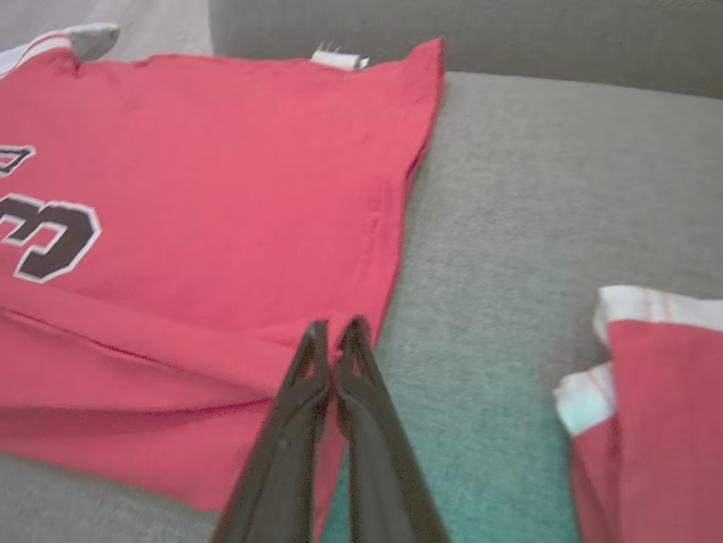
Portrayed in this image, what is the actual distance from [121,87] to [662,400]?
314 mm

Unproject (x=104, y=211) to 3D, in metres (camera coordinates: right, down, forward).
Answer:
(-0.128, -0.030, 0.176)

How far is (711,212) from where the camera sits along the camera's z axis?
17.2 cm

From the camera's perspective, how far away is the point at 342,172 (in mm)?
183

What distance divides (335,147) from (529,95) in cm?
11.3

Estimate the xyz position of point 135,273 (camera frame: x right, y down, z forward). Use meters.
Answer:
(-0.099, 0.001, 0.156)

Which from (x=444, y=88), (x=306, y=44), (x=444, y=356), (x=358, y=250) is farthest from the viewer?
(x=306, y=44)

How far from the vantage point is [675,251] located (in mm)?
159

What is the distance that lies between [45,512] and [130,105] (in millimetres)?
223

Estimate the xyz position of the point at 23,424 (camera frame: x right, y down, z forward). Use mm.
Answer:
(-131, 59, 126)

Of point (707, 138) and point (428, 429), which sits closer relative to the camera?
point (428, 429)

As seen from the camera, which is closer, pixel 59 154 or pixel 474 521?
pixel 474 521

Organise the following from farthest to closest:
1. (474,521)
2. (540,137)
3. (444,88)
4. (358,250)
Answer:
(444,88) > (540,137) > (358,250) > (474,521)

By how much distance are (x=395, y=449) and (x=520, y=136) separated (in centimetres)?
18.2

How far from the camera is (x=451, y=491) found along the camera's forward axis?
118 mm

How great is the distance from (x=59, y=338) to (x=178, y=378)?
5.9cm

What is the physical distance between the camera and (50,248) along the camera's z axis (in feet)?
0.54

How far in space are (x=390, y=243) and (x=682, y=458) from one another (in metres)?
0.11

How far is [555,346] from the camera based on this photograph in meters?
0.14

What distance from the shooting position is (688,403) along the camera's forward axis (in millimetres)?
101

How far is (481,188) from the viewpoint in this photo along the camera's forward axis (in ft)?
0.59

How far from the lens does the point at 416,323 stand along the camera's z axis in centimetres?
14.4

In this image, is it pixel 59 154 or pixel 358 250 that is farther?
pixel 59 154
